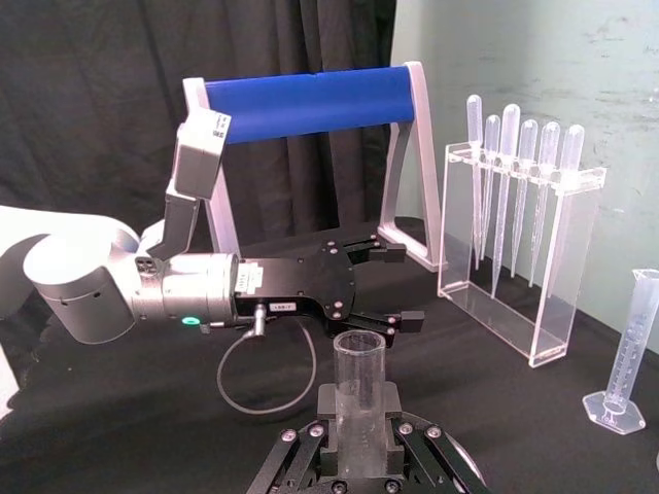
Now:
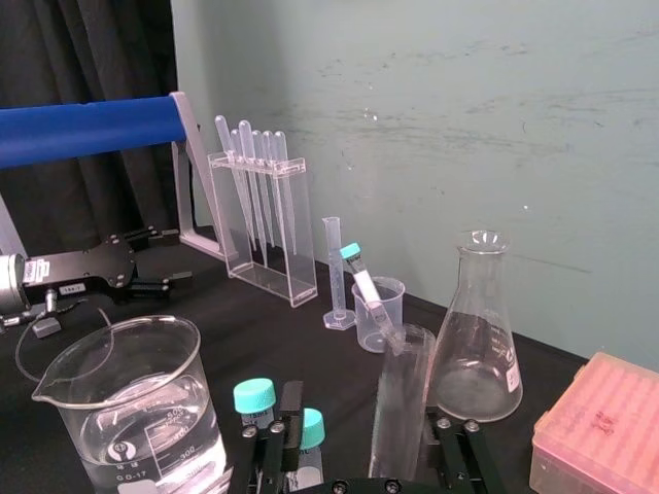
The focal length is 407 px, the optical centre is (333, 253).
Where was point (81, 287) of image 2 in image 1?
[292, 307]
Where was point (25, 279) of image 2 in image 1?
[237, 287]
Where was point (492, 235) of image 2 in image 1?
out of view
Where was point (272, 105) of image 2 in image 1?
[500, 79]
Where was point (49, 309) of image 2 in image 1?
[258, 331]
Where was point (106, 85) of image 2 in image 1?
[327, 53]
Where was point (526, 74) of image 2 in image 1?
out of view
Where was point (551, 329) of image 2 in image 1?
out of view
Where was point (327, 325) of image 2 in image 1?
[593, 417]
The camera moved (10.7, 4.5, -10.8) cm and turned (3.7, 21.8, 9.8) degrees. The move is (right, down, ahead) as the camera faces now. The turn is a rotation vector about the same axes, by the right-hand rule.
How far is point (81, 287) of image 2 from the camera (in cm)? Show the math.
Match in image 1: (292, 307)
Lens distortion: small
With the camera's turn undone = (292, 307) rotated by (-3.7, -21.8, -9.8) degrees = (134, 364)
Disparity in y = 364 - 287 = 77 px
Pixels from centre = 364 - 253 = 111 px
Depth = (focal length * move down - pixels from centre * move ahead) / disparity = (407 * 4.5 - 111 * (-10.8)) / 77 = (1831.5 - (-1198.8)) / 77 = 3030.3 / 77 = 39.4 cm
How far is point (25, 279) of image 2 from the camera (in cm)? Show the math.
Match in image 1: (237, 287)
Lens distortion: small
With the camera's turn undone = (237, 287) rotated by (-3.7, -21.8, -9.8) degrees = (58, 357)
Disparity in y = 357 - 279 = 78 px
Pixels from centre = 357 - 253 = 104 px
Depth = (focal length * move down - pixels from centre * move ahead) / disparity = (407 * 4.5 - 104 * (-10.8)) / 78 = (1831.5 - (-1123.2)) / 78 = 2954.7 / 78 = 37.9 cm
